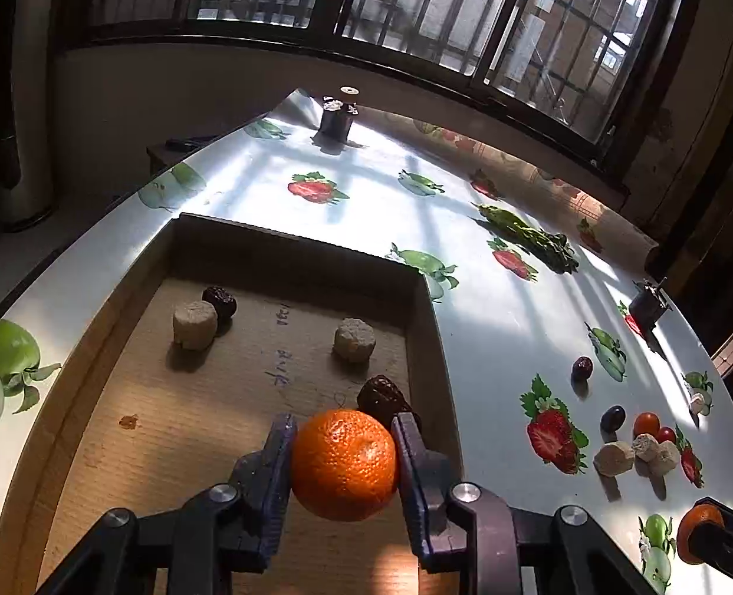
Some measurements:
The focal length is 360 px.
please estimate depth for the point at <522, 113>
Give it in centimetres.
118.9
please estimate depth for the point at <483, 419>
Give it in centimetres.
24.2
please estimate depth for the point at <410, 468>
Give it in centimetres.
9.0
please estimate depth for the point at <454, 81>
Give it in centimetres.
118.2
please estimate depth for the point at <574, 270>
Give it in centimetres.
51.5
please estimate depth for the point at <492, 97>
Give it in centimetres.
117.7
